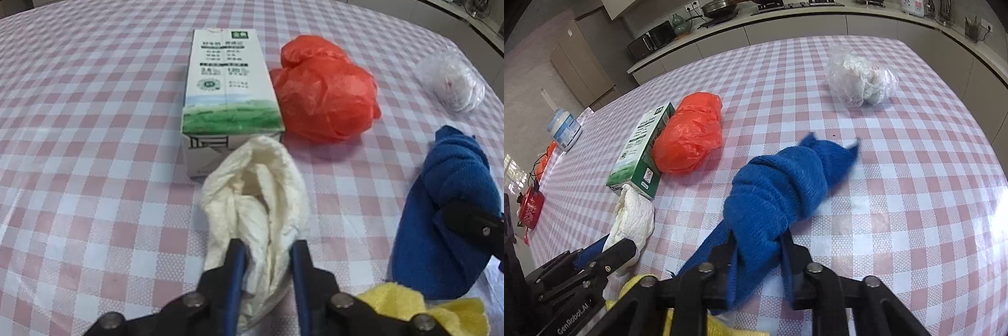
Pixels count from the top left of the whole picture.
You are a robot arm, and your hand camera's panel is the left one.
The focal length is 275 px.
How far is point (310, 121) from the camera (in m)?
0.166
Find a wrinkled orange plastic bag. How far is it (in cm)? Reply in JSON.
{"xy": [326, 97], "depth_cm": 16.1}
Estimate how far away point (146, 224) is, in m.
0.141
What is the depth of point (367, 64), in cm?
27.9
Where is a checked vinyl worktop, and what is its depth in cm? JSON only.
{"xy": [50, 142], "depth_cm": 16.2}
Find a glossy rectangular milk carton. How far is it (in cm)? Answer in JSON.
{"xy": [227, 88], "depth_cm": 15.7}
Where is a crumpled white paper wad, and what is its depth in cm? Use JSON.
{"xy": [256, 196], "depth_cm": 13.1}
